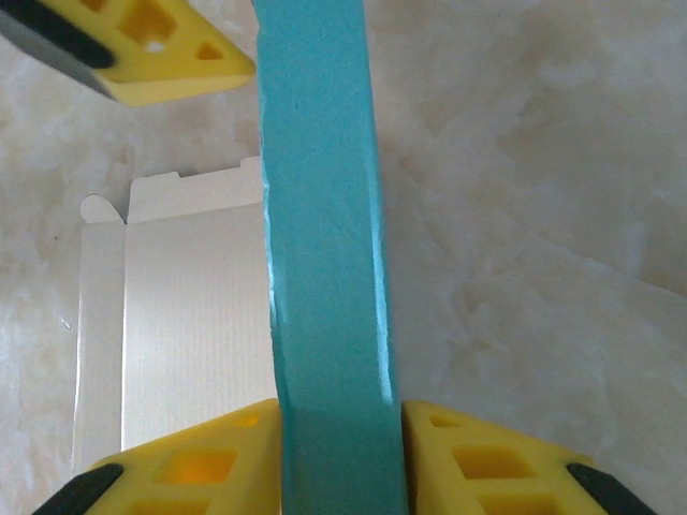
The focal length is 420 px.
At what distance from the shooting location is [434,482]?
0.065 metres

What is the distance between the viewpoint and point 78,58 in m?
0.089

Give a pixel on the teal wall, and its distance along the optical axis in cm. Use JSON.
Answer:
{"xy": [322, 215], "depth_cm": 8.5}

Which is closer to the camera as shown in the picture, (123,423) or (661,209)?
(661,209)

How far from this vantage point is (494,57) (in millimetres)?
220

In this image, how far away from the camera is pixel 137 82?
97 millimetres

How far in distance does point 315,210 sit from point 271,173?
0.013 m

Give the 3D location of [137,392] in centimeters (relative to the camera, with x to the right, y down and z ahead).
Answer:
(-11.6, 7.3, 23.6)

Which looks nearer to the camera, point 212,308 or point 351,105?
point 351,105

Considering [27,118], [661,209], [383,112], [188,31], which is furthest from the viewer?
[27,118]

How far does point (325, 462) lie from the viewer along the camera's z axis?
0.080 meters

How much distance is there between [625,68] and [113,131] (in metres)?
0.295

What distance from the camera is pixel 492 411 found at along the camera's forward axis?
19.2cm

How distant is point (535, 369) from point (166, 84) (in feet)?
0.598

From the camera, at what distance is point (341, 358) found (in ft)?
0.265

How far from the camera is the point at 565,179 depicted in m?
0.201

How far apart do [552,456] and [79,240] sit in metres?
0.284

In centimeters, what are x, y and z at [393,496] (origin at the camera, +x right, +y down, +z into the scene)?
(0.9, 4.3, 7.7)
